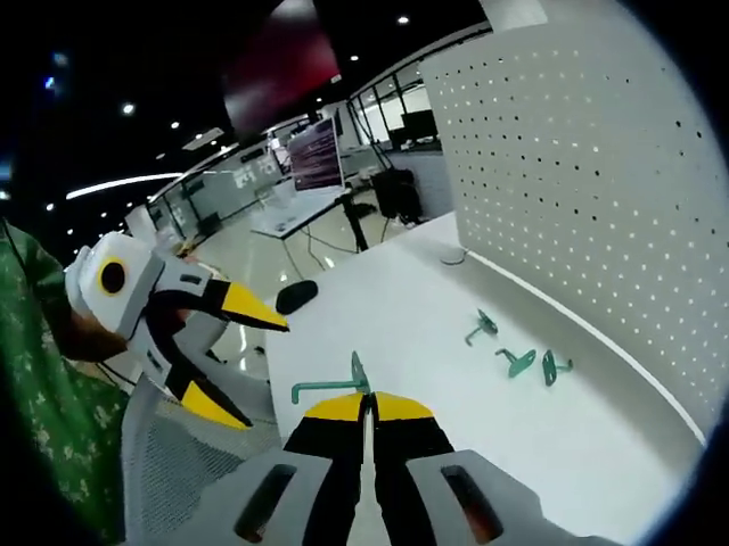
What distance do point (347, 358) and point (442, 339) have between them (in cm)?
13.5

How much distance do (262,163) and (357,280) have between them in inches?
211.53

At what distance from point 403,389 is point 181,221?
20.681ft

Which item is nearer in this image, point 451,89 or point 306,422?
point 306,422

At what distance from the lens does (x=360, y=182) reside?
4.370m

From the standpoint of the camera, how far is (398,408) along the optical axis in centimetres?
8.7

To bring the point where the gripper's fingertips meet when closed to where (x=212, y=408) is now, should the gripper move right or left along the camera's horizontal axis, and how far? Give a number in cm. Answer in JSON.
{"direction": "left", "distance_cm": 10.6}

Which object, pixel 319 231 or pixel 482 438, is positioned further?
pixel 319 231

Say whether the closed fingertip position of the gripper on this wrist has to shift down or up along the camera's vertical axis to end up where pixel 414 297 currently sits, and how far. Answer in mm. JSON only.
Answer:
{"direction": "up", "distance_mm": 29}

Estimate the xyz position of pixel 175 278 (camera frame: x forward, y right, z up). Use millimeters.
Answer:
(145, -152, 3)

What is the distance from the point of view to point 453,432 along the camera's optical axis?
7.98 inches

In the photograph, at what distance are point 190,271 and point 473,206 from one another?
1.319 ft

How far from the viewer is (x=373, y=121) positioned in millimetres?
4703

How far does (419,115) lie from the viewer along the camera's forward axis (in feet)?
7.238

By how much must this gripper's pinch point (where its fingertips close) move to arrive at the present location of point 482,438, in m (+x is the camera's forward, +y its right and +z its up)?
(0.058, 0.104, -0.104)

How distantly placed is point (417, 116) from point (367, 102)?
335.1cm

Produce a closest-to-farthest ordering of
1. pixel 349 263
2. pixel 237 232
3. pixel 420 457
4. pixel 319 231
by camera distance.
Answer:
pixel 420 457, pixel 349 263, pixel 319 231, pixel 237 232

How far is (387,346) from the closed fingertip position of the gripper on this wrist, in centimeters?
20.7

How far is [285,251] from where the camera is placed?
3222 millimetres

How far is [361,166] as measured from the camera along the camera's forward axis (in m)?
4.552

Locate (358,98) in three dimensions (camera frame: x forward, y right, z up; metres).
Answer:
(4.618, -0.260, 4.488)

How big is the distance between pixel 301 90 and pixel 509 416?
754 millimetres

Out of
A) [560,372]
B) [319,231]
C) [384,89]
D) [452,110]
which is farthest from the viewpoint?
[384,89]

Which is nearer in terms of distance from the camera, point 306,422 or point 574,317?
point 306,422

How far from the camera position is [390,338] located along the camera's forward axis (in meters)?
0.341

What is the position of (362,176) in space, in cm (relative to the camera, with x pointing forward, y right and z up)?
(438.2, -11.9, 205.0)

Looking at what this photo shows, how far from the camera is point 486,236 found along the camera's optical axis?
372 mm
